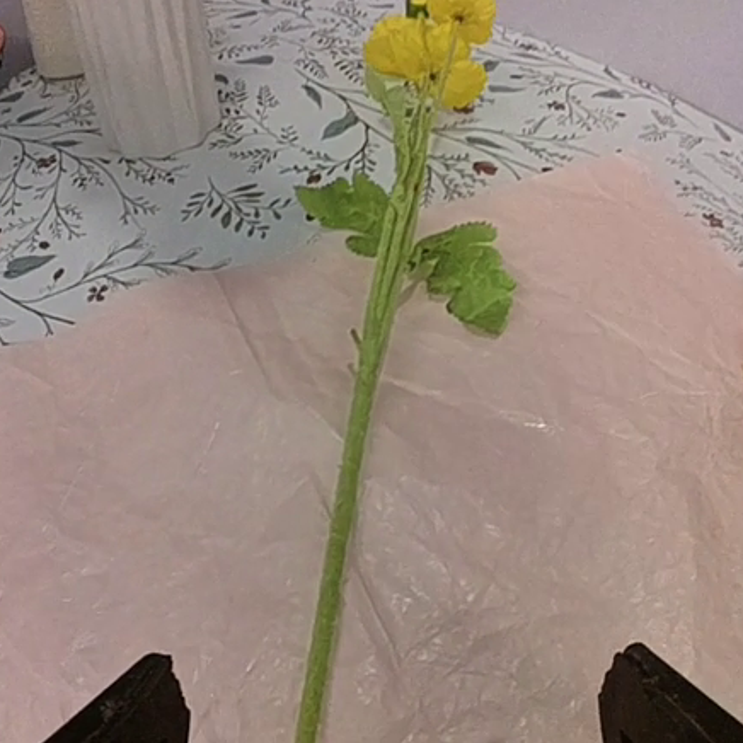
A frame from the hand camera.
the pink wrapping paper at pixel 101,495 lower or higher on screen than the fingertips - higher
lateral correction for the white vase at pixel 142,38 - left
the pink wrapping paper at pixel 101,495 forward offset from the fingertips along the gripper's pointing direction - 10.3 cm
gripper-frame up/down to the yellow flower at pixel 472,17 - up 16.1 cm
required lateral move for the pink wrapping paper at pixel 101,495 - left
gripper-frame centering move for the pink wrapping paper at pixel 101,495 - left 10.9 cm, down 3.5 cm
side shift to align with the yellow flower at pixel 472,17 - right 5.1 cm
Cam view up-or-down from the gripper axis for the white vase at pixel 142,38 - up
